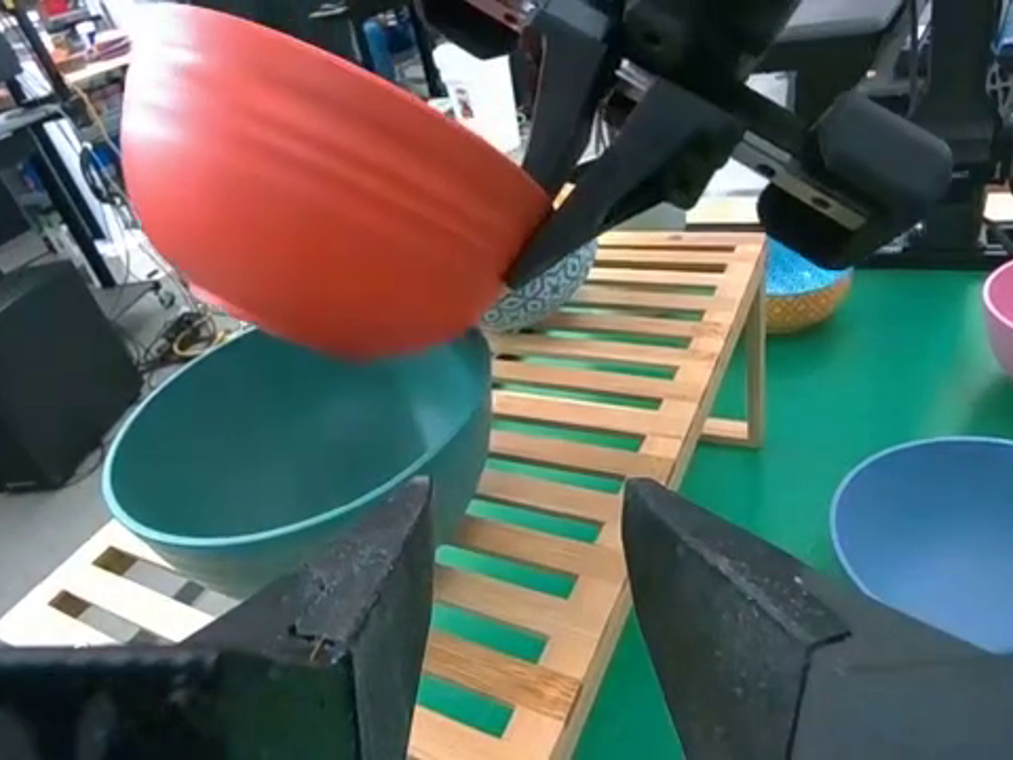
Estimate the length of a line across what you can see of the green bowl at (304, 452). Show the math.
Actual size ≈ 13.9 cm
Opposite edges: (104, 463), (484, 463)
Size in the image = 484 − 104 = 380 px
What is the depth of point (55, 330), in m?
2.273
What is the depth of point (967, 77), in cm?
54.2
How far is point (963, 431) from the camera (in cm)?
48.4
